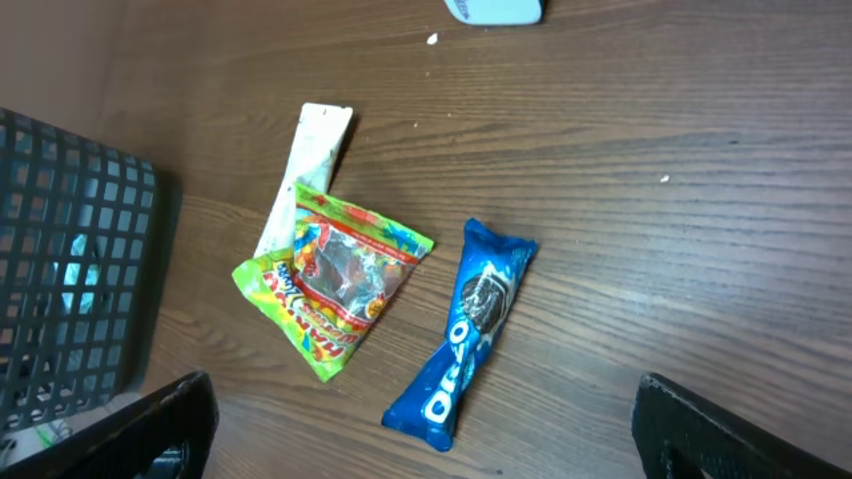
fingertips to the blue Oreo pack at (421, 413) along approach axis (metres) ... 0.18
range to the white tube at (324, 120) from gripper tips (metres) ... 0.43
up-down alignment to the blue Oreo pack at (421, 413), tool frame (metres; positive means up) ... -0.19
